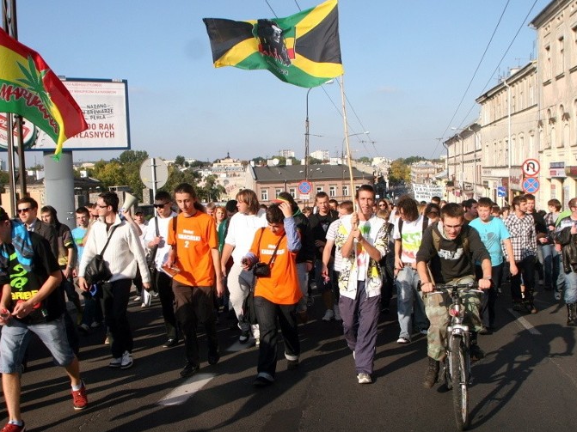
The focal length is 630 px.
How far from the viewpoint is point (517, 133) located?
4717 cm

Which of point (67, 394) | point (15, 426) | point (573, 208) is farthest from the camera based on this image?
point (573, 208)

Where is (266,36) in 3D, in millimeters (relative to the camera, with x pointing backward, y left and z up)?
(-7839, 277, 2226)

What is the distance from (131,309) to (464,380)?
297 inches

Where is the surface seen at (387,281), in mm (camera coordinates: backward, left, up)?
(-10209, -1601, -1059)

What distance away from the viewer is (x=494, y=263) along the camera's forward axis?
9.31 metres

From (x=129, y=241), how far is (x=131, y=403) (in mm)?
1983

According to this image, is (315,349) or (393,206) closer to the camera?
(315,349)

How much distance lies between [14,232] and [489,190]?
5907 cm

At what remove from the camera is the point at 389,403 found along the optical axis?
5.60 metres

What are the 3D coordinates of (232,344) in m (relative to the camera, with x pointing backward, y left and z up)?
(-8.15, 0.72, -1.67)

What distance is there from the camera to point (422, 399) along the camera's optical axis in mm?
5685

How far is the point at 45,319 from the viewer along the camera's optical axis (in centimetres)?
515

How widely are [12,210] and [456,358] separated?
8.58 m

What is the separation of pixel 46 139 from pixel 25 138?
809 mm

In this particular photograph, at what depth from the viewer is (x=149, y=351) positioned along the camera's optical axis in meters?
7.82

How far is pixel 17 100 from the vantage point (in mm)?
9337

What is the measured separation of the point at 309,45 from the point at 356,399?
4.16m

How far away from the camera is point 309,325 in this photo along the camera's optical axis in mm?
9346

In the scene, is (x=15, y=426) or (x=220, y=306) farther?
(x=220, y=306)

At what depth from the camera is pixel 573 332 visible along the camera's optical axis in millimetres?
8399

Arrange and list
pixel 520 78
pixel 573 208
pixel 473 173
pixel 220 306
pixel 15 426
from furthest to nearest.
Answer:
pixel 473 173
pixel 520 78
pixel 220 306
pixel 573 208
pixel 15 426
